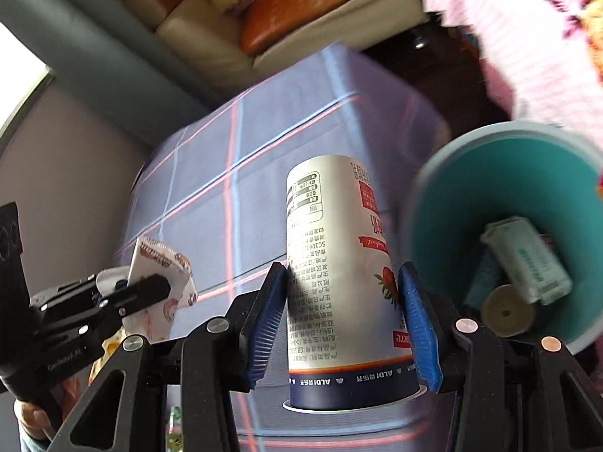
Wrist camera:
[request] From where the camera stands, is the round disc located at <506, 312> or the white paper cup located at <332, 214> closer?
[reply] The white paper cup
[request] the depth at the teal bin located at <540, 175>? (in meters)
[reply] 0.290 meters
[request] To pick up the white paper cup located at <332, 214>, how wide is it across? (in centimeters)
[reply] 4.3 centimeters
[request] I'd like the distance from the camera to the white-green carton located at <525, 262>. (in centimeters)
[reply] 33.4 centimeters
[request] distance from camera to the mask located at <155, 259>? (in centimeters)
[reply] 16.2 centimeters
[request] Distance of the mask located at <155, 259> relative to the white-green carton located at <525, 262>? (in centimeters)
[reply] 40.9 centimeters
